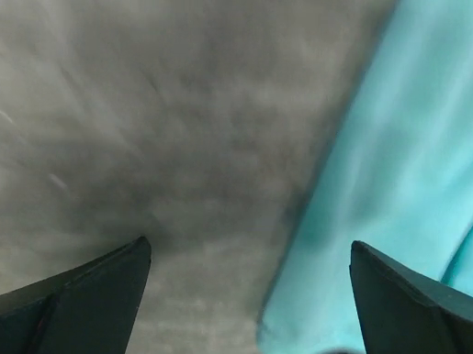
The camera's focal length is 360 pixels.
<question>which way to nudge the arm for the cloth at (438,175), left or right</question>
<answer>right</answer>
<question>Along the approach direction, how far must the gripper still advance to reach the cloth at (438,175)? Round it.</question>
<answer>roughly 4 centimetres</answer>
